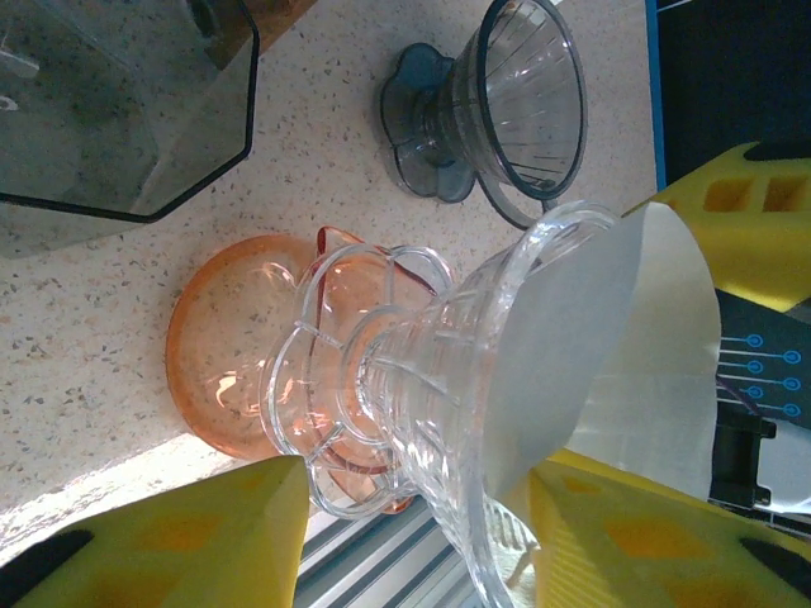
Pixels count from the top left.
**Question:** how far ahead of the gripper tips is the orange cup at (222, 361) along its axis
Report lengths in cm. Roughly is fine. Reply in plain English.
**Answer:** Ignoring sideways offset, the orange cup at (222, 361) is ahead of the fingertips along the gripper's pointing direction by 12 cm.

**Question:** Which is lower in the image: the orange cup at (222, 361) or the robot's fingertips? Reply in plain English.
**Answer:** In the image, the robot's fingertips appear lower than the orange cup at (222, 361).

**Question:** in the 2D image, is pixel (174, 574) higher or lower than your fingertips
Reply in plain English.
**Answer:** In the 2D image, pixel (174, 574) appears lower than the fingertips.

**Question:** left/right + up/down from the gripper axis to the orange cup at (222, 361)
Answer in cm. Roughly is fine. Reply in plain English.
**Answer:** To center the orange cup at (222, 361) on the tool axis, the gripper moves 9 cm left and 5 cm down.

